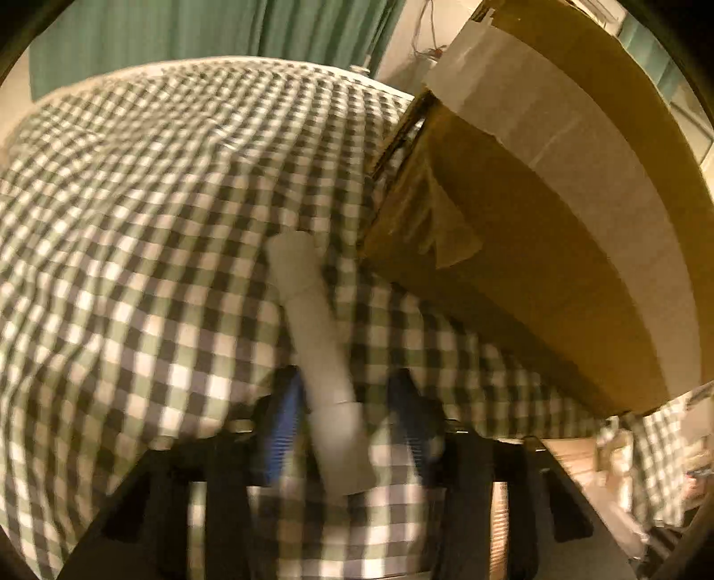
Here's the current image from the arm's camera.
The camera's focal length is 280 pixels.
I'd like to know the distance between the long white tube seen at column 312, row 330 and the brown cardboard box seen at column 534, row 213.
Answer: approximately 9.1 centimetres
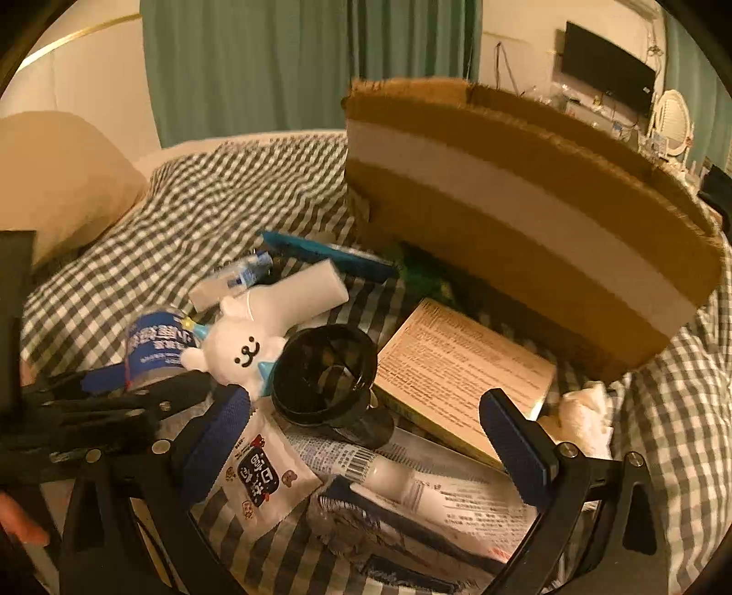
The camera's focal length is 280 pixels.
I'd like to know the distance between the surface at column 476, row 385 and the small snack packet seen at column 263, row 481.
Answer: approximately 13.1 centimetres
